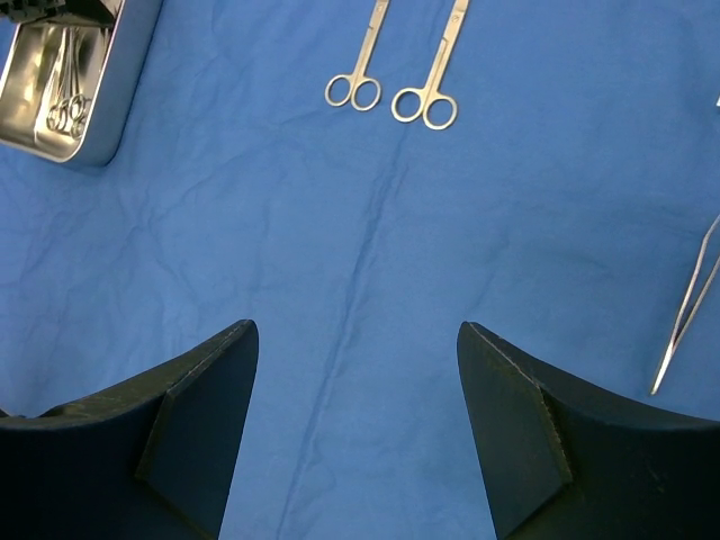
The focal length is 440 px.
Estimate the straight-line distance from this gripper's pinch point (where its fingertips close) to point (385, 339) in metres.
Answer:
0.20

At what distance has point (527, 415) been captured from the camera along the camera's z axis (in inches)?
3.36

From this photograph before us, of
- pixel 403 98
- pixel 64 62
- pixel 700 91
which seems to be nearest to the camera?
pixel 700 91

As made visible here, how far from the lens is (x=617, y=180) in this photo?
29.4cm

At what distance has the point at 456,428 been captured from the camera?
0.32 meters

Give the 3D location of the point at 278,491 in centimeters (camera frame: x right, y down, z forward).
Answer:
(-6.6, 18.5, 36.5)

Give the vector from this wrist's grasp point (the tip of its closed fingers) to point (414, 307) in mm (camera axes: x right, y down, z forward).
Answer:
(46, 11, 188)

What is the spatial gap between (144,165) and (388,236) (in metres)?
0.28

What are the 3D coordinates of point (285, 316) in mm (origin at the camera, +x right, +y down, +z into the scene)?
(-62, 41, 378)

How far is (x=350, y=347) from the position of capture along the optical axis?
35.3 centimetres

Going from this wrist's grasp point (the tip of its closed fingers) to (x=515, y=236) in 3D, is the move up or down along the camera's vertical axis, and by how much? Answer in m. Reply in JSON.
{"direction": "up", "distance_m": 0.041}

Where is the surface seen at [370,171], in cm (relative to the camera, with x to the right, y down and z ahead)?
(1.0, -7.9, 36.2)

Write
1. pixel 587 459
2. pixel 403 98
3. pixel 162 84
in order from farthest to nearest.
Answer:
pixel 162 84
pixel 403 98
pixel 587 459

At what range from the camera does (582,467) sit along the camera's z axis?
0.07 m

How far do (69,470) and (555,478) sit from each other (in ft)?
0.24

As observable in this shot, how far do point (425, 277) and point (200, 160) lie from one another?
0.25 meters

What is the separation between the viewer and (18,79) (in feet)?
1.66

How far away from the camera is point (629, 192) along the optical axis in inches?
11.46

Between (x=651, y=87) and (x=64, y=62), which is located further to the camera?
(x=64, y=62)

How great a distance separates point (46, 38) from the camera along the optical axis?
20.50 inches

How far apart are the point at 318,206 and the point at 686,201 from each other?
10.28 inches

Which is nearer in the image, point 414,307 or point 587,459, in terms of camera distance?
point 587,459

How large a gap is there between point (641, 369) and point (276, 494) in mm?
290

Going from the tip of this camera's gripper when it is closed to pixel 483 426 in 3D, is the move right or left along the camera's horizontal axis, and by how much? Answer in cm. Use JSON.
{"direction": "right", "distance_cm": 3.6}

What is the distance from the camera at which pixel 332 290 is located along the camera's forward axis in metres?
0.36

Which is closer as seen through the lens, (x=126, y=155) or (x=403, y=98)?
(x=403, y=98)

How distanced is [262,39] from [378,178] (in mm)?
187
